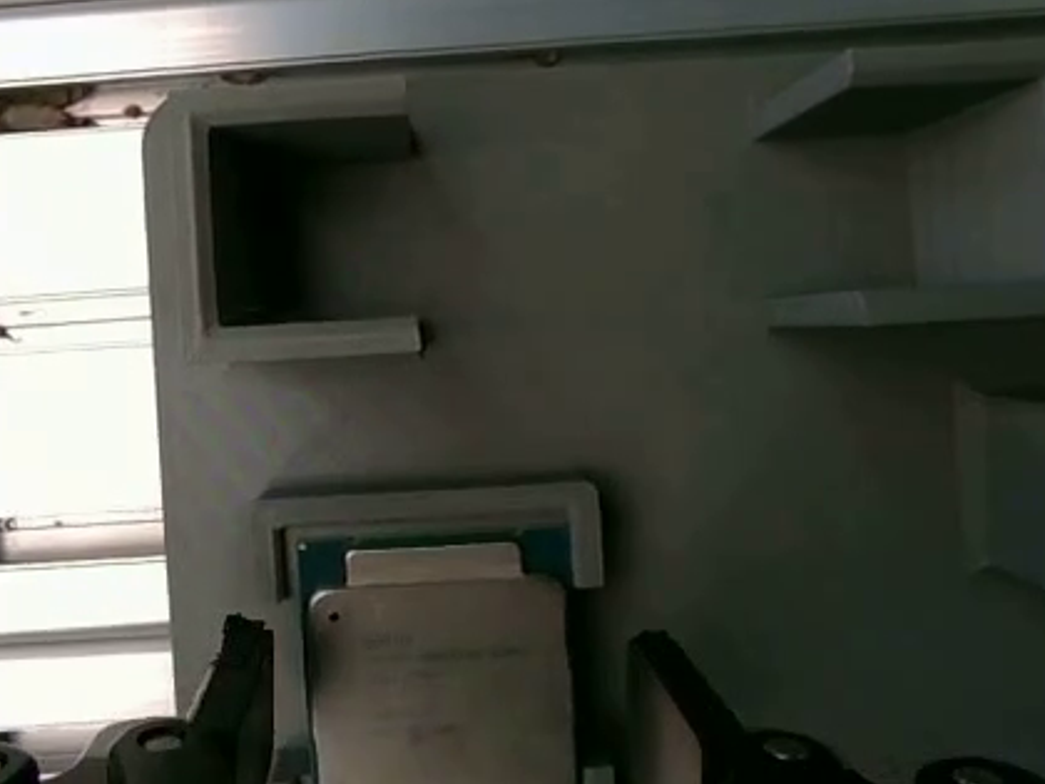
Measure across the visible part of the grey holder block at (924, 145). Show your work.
Physical span: about 3.8 cm
Edges: (918, 48), (935, 322)
Apparent span = sqrt((935 - 918)^2 + (322 - 48)^2) = 275 px
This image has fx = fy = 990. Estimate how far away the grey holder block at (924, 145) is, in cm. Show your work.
Distance = focal length * physical span / apparent span = 990 * 3.8 / 275 = 13.7 cm
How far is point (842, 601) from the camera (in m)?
0.174
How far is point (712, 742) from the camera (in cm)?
11.0
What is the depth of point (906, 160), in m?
0.172
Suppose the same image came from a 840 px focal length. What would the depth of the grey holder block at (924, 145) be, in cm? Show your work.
Distance = focal length * physical span / apparent span = 840 * 3.8 / 275 = 11.6 cm
